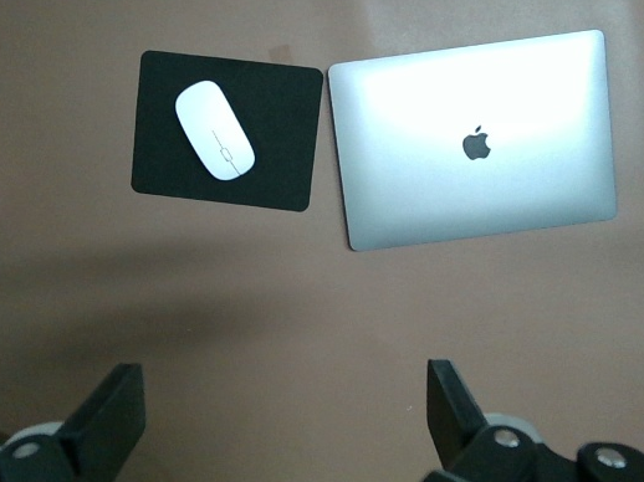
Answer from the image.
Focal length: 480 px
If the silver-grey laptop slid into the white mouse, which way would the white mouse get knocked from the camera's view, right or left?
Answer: left
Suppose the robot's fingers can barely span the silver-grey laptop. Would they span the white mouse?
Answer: yes
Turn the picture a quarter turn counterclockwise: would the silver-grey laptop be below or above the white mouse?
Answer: above
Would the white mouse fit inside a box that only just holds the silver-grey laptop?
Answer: yes
